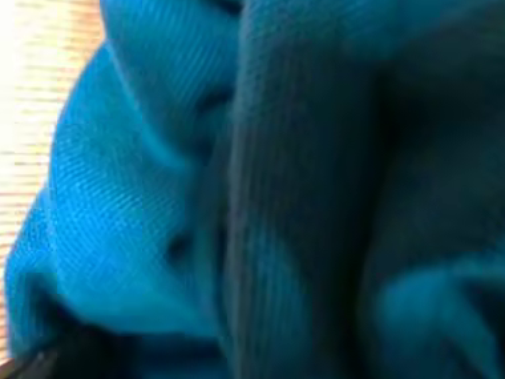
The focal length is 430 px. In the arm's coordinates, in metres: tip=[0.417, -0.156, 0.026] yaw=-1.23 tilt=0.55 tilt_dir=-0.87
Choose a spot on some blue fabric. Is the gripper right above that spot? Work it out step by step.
Blue fabric: pixel (394, 164)
Where the gripper would land: (308, 346)
Offset right in the picture: about 0.020 m
Offset up in the picture: about 0.039 m
Picture right, in the arm's axes = (cos(yaw), sin(yaw)) = (cos(-1.23), sin(-1.23)) = (0.334, -0.942)
Picture up, in the arm's axes = (-sin(yaw), cos(yaw)) = (0.942, 0.334)
Move = offset right * picture right + offset up * picture up = 0.020 * (0.334, -0.942) + 0.039 * (0.942, 0.334) = (0.043, -0.006) m
New position = tip + move = (0.417, -0.156) + (0.043, -0.006) = (0.460, -0.162) m
Distance to move = sqrt(0.043^2 + (-0.006)^2) = 0.043 m
Lined up (within 0.02 m)? 0.043 >= 0.02, so no
